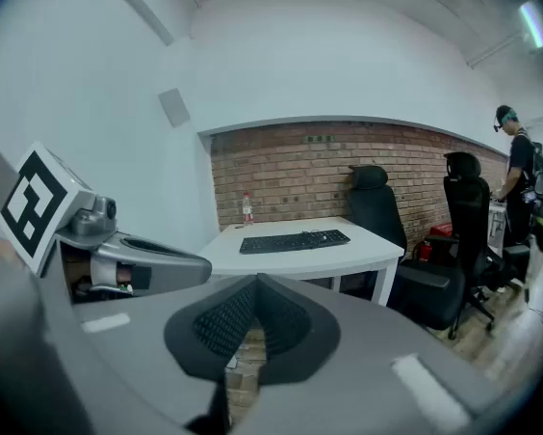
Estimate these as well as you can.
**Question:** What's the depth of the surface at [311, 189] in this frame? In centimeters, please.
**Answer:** Roughly 100 cm.

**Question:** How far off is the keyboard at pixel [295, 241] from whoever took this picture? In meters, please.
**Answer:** That's 0.59 m.

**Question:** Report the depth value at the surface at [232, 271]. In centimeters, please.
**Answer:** Roughly 46 cm from the viewpoint.

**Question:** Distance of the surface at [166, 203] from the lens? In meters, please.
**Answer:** Around 0.70 m.

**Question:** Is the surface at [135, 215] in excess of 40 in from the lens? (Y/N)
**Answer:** N.

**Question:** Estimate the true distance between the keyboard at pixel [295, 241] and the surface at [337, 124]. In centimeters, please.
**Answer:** ~91 cm

